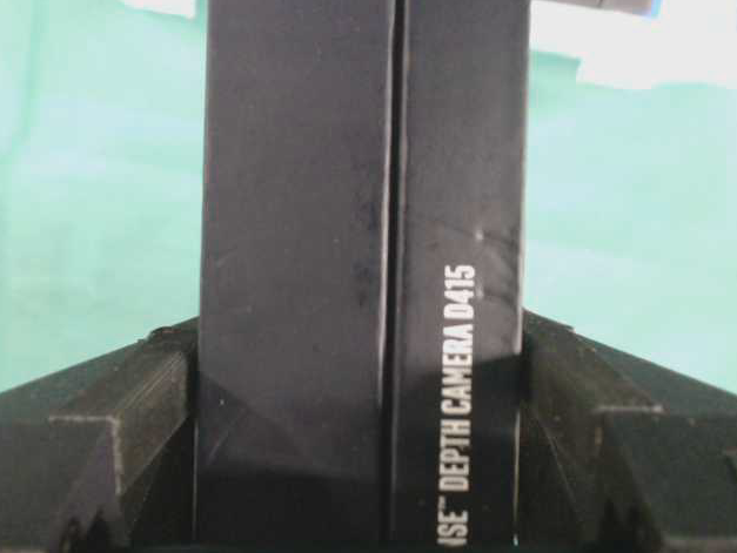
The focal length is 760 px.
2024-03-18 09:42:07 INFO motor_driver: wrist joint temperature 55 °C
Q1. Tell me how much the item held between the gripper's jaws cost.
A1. I can't tell its price from the photo.

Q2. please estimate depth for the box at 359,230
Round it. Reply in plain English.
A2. 0.12 m, roughly.

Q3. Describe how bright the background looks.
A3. Bright and somewhat washed out.

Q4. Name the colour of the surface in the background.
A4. The background surface is pale mint green.

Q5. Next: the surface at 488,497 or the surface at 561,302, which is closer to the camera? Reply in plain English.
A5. The surface at 488,497 is the nearer one.

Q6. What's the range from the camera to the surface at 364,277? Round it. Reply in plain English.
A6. Looks like 0.12 m.

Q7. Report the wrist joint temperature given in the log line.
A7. 55 °C

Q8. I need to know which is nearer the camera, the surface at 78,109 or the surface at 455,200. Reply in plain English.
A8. The surface at 455,200 is closer to the camera.

